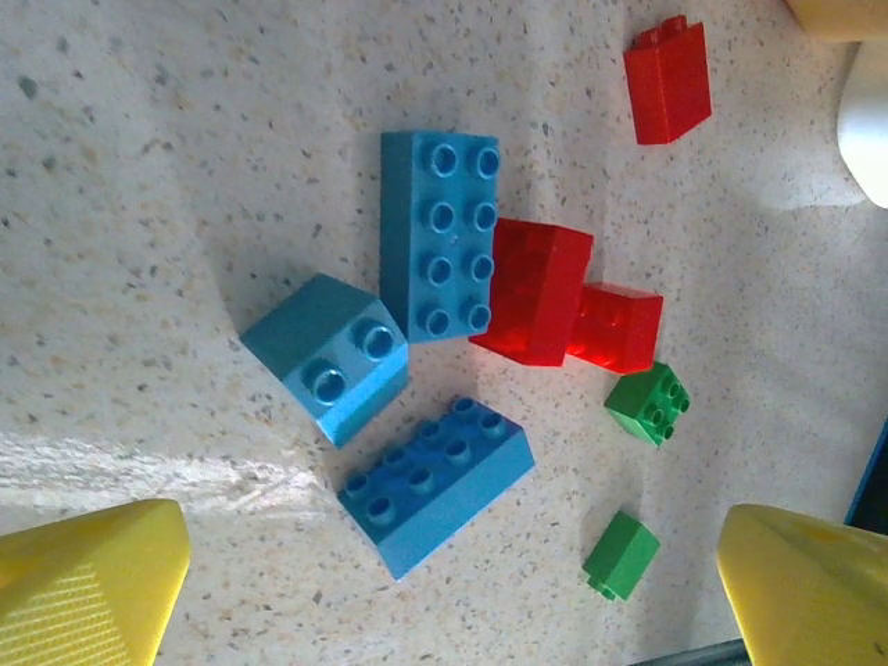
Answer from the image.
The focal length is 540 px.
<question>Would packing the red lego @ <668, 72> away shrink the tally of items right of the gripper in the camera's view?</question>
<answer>yes</answer>
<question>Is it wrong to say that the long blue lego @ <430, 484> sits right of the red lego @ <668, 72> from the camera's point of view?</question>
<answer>yes</answer>
